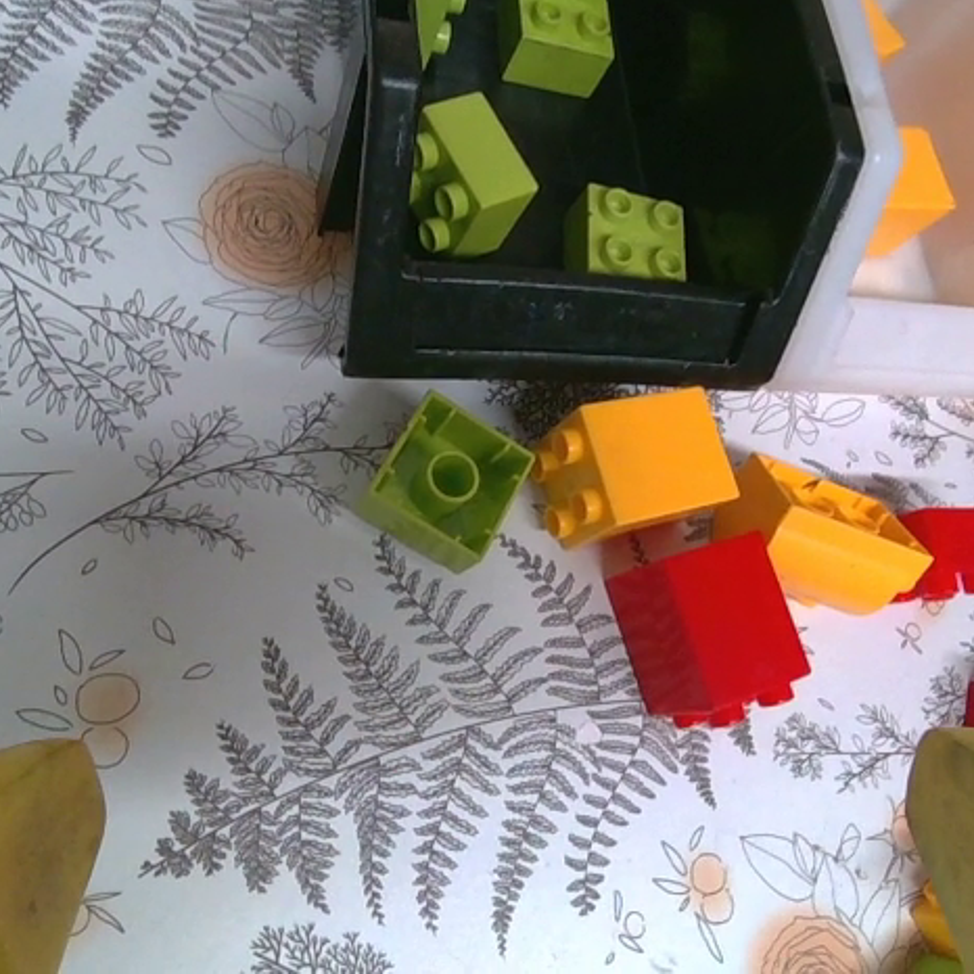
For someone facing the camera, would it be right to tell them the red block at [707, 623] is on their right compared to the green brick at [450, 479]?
No
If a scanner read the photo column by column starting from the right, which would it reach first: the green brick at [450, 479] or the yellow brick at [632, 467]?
The yellow brick
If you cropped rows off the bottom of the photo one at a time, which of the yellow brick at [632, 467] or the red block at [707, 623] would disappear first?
The red block
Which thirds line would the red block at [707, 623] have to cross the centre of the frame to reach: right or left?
Left
